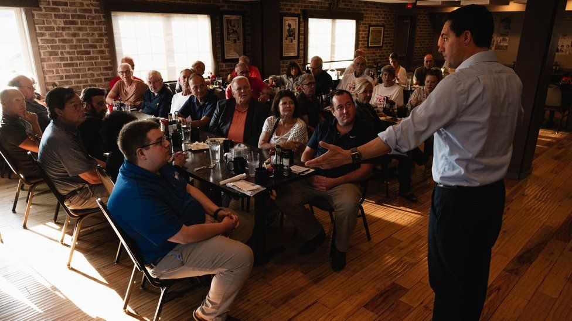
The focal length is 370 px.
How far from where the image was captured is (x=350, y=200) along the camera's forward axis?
2781 mm

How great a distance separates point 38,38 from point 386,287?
5.99 meters

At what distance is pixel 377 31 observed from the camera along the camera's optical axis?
437 inches

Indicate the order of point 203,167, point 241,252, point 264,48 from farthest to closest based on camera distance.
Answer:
1. point 264,48
2. point 203,167
3. point 241,252

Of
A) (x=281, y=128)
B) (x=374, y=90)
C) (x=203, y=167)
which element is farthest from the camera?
(x=374, y=90)

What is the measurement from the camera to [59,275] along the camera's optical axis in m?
2.79

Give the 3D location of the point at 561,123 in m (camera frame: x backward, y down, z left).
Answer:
(-7.52, -0.76, -5.61)

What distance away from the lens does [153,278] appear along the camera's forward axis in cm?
203

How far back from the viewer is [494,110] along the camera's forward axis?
1515 millimetres

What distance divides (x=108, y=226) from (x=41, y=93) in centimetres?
342

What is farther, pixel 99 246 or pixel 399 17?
pixel 399 17

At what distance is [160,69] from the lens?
721 cm

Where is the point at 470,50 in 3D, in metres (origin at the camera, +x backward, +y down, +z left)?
(-1.56, -0.47, -0.78)

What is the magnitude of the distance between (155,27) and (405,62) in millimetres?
8519

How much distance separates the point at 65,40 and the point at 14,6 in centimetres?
78

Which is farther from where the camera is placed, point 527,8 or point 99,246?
point 527,8

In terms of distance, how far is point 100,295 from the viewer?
2566 millimetres

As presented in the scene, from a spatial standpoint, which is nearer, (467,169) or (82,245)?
(467,169)

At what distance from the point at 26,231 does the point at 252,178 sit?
7.91 ft

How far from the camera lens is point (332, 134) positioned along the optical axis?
2.99 metres

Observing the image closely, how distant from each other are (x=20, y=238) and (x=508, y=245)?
4.30m

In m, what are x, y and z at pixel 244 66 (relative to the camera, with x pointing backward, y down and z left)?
(-5.77, -1.48, 0.65)

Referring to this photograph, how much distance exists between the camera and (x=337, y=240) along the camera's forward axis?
2.83 metres
